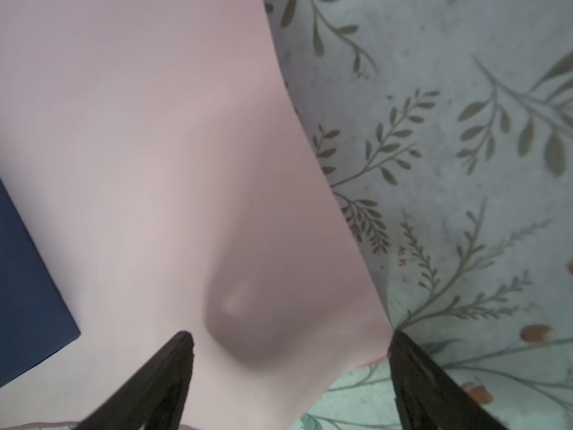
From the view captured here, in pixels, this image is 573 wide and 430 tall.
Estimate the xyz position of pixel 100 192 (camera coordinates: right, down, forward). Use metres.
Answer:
(-0.105, -0.012, 0.138)

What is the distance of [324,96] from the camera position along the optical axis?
8.6 cm

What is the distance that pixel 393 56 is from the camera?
7.6 centimetres

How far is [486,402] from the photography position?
9.2 cm

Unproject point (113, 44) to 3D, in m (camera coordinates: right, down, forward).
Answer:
(-0.080, -0.074, 0.111)

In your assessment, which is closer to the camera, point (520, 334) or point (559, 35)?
point (559, 35)

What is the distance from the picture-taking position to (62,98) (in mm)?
131

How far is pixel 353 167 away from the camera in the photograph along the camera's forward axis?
3.49 inches

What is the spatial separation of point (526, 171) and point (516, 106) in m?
0.02

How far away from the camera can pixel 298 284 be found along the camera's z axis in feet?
0.35

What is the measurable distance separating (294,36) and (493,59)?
6.2 cm

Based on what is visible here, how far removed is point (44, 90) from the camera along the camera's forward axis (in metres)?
0.13

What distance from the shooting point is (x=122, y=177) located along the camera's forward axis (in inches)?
5.07

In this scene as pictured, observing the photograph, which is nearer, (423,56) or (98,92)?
(423,56)

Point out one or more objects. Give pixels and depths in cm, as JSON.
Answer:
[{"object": "floral table covering", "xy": [508, 167], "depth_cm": 7.2}]

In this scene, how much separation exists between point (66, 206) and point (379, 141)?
0.18 m

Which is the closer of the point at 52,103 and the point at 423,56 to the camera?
the point at 423,56

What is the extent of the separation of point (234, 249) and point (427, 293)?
83 millimetres
